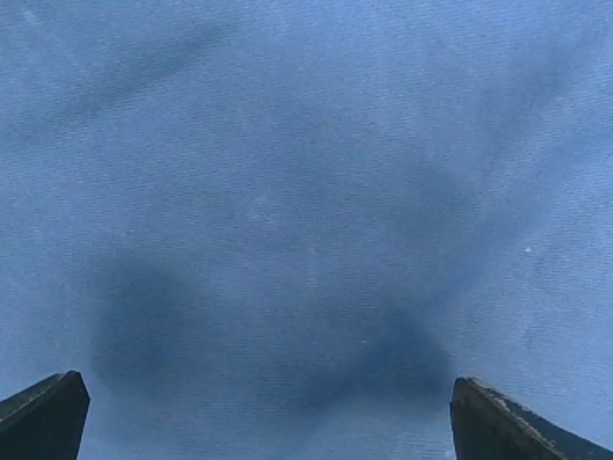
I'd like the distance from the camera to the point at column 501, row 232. 14.3 cm
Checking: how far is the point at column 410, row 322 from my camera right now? 14.9 cm
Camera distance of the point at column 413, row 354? 15.1 cm
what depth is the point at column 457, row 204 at 14.1 cm
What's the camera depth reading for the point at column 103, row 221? 14.6 cm
